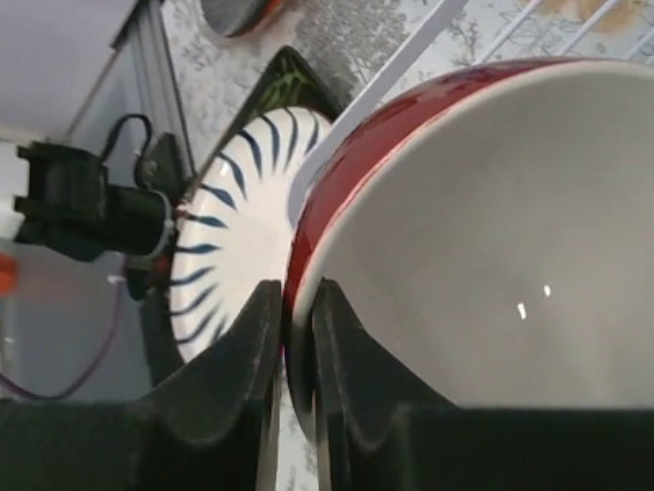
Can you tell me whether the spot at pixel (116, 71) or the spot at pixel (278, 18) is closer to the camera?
The spot at pixel (278, 18).
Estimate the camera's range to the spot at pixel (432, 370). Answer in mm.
Approximately 180 mm.
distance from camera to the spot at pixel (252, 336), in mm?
Approximately 105 mm.
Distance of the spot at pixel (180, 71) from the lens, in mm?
Approximately 651 mm.
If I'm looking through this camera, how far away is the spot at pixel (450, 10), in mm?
Approximately 236 mm.
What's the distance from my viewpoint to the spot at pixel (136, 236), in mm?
Approximately 573 mm.
